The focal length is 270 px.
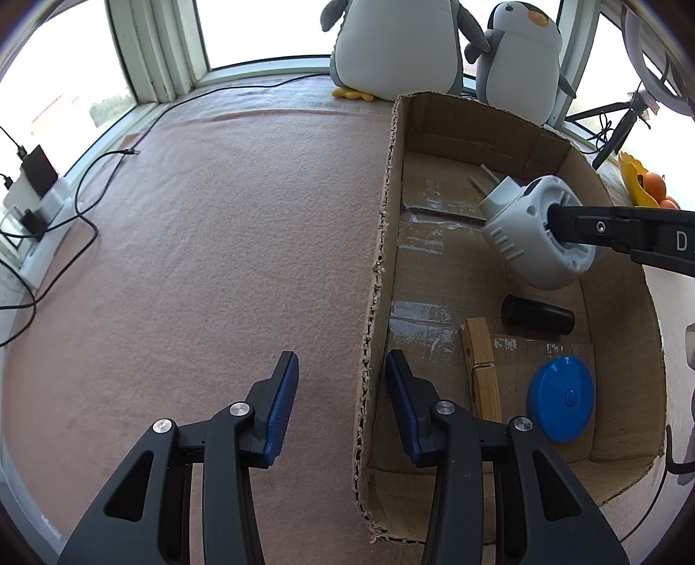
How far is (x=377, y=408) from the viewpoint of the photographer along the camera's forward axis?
0.387 feet

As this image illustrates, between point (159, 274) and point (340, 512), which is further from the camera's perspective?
point (159, 274)

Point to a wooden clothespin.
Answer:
[480,365]

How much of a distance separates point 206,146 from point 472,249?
27.9 centimetres

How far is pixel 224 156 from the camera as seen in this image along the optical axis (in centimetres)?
22.2

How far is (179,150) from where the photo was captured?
0.780ft

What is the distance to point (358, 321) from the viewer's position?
144 millimetres

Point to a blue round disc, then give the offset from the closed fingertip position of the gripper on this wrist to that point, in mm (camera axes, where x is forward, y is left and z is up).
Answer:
[560, 400], offset (-33, -115, -24)

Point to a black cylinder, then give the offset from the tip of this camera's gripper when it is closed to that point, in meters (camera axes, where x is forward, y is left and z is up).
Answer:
[537,315], offset (-0.006, -0.112, 0.020)

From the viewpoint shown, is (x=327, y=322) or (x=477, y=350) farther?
(x=327, y=322)

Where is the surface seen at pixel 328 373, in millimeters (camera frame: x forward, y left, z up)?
(131, 8, -43)

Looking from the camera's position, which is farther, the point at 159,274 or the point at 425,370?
the point at 159,274

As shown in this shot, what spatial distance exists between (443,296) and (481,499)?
11.7 cm

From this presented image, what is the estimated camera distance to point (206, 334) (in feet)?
0.459

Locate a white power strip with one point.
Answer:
[44, 204]

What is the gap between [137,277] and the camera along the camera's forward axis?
158 mm

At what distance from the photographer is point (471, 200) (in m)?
0.182

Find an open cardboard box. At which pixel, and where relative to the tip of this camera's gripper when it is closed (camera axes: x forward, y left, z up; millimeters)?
[378, 270], offset (-44, -12, 41)

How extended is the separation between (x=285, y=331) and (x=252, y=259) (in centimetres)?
5.4

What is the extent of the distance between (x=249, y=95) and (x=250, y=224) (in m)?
0.287

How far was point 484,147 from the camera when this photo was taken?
19.1 centimetres

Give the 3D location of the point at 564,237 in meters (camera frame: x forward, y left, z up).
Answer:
(0.102, -0.115, 0.027)
